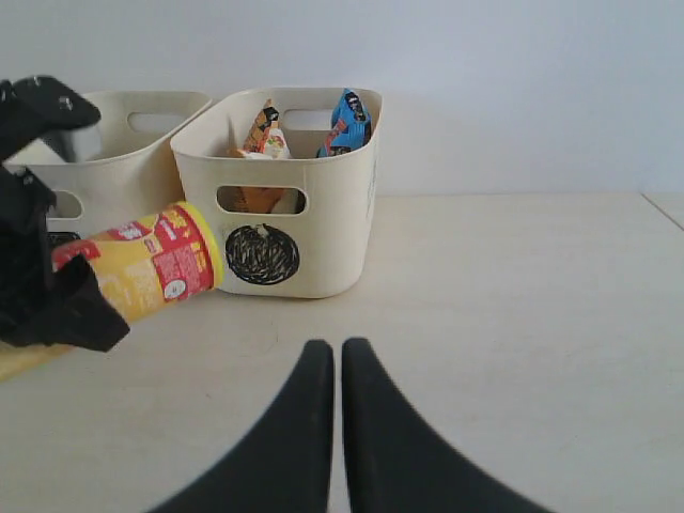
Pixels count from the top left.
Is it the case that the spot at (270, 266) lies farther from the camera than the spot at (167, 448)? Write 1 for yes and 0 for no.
1

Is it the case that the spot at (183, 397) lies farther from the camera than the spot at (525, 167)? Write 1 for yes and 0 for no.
0

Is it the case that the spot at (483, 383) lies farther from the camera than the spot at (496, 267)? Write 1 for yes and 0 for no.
0

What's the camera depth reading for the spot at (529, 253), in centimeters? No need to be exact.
56 cm

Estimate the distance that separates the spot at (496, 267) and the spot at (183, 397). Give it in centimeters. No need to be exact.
32 cm

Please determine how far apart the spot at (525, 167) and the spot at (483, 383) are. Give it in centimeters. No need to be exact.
37 cm

